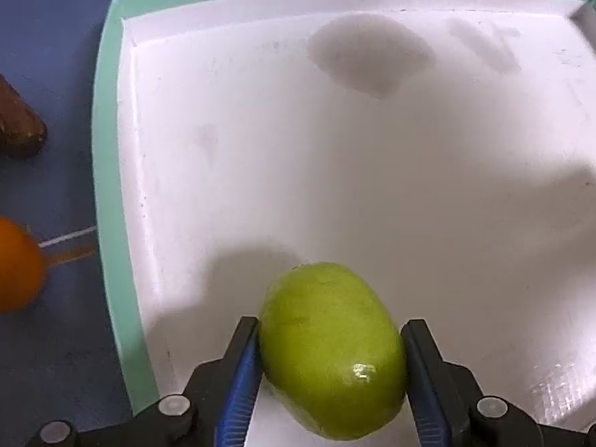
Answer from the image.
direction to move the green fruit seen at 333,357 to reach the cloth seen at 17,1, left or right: left
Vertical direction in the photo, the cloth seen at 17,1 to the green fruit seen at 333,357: down.
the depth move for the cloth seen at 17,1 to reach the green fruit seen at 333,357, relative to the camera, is closer
